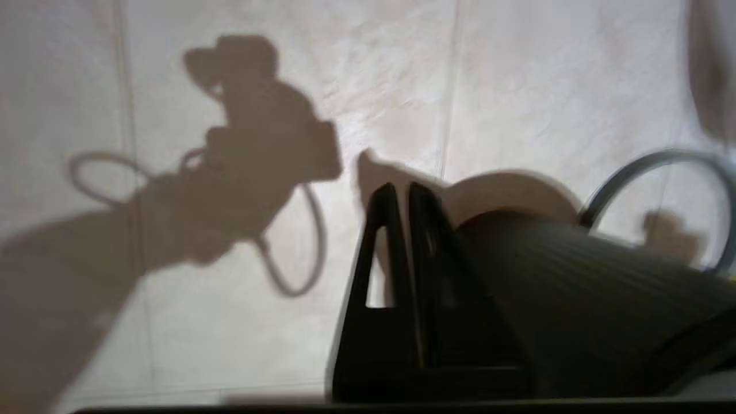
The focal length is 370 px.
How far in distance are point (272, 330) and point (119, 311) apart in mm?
158

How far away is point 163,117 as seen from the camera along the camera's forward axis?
34.9cm

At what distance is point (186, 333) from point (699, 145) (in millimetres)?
615

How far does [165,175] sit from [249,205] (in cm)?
8.4

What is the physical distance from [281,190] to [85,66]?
0.664 feet

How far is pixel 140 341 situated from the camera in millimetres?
394

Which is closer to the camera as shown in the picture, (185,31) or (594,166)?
(185,31)

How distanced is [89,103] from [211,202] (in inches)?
5.41

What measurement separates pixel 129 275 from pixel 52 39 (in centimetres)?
22.4

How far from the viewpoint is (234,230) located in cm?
37.0

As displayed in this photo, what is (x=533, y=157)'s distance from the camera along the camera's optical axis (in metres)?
0.407

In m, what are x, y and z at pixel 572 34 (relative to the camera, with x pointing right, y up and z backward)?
(0.206, 0.179, -0.380)

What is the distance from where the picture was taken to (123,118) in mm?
346

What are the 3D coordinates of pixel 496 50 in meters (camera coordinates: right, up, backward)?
(0.125, 0.157, -0.369)

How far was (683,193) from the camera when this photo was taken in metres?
0.456

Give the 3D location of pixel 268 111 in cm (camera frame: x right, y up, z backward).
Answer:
(-9.5, 9.3, -35.1)

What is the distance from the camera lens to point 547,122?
400mm

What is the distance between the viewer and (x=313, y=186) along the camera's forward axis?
1.220ft

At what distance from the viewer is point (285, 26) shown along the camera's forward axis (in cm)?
33.3

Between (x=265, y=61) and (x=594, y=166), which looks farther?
(x=594, y=166)
